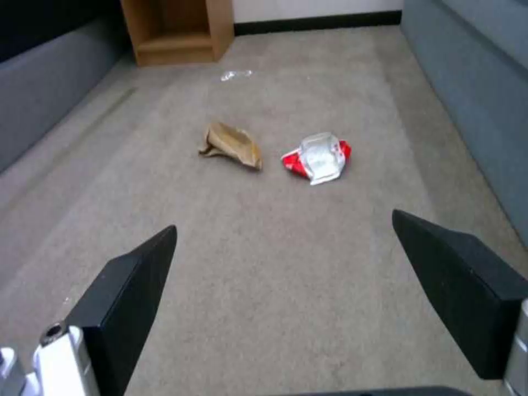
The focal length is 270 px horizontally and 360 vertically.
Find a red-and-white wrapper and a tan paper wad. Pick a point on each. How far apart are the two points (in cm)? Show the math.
Red-and-white wrapper: pixel (319, 157), depth ≈ 60.7 cm
Tan paper wad: pixel (231, 146), depth ≈ 65.5 cm
Offset across the image ≈ 20.3 cm
Depth offset = 65.5 - 60.7 = 4.8 cm
Distance = sqrt(offset across the image^2 + depth offset^2) = sqrt(20.3^2 + 4.8^2) = 20.9 cm
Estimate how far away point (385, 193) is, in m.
0.55
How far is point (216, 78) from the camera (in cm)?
106.3
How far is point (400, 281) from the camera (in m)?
0.42
